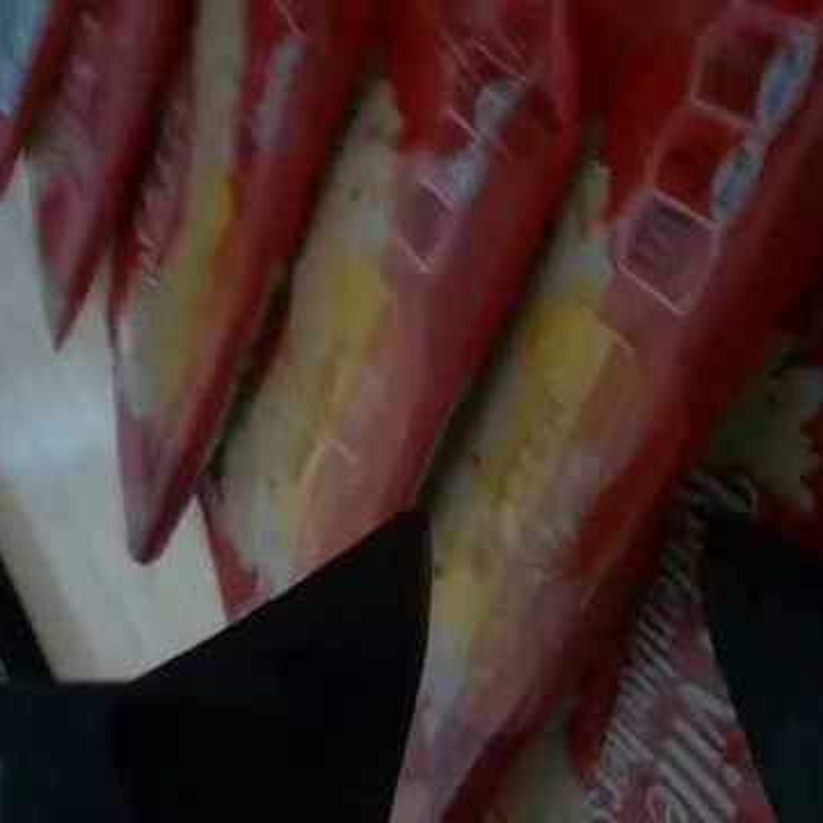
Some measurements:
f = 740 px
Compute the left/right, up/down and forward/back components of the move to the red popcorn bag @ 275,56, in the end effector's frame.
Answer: left 53 millimeters, up 72 millimeters, forward 49 millimeters
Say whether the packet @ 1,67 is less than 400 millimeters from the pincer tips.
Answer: yes
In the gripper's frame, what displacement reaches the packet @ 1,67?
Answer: left 174 millimeters, up 81 millimeters, forward 160 millimeters
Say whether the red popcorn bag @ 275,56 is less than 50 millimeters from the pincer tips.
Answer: no
